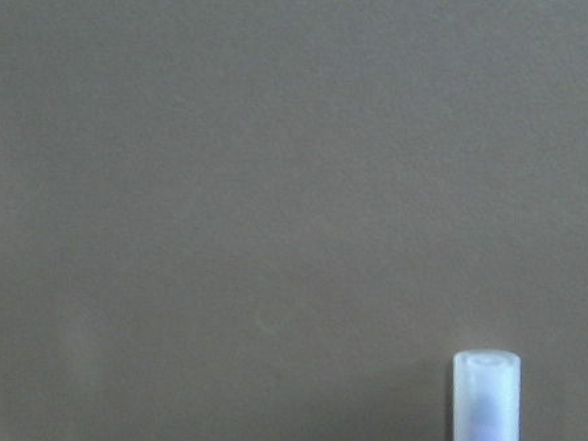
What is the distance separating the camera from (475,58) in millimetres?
142

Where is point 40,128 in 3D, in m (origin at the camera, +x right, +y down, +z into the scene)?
(-0.061, -0.022, 0.155)

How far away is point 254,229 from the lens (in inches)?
5.95

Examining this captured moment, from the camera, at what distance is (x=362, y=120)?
146 mm

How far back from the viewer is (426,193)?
14.6 cm

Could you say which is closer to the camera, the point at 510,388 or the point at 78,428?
the point at 510,388

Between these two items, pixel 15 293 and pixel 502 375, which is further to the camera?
pixel 15 293

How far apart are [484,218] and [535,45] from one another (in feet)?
0.14

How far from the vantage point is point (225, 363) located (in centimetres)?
15.5

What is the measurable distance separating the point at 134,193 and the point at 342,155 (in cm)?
5.2

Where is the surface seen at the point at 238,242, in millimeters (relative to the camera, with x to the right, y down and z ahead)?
(-14, 5, 152)

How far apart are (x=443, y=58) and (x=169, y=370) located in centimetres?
10.2

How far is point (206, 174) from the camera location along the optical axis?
0.15m

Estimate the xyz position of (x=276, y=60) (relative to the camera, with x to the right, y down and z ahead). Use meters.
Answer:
(-0.004, -0.038, 0.147)

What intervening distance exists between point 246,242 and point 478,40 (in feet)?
0.24

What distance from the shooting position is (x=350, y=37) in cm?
14.5

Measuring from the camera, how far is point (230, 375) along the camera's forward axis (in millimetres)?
155

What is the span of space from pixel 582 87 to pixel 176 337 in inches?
4.54

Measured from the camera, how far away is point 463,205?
14.5cm
